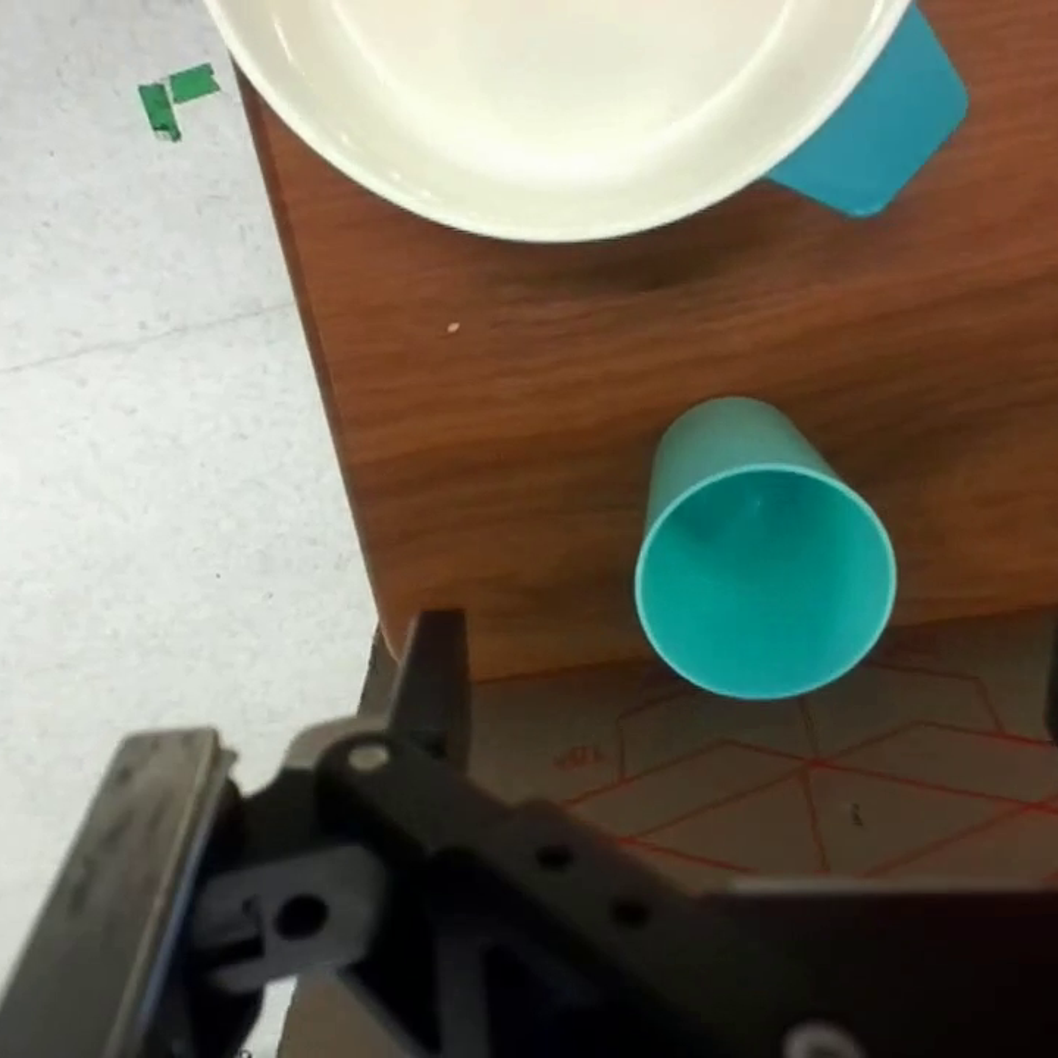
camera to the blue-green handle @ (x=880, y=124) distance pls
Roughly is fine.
Its depth is about 7 inches.
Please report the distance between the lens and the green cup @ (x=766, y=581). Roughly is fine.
The green cup @ (x=766, y=581) sits about 10 inches away.
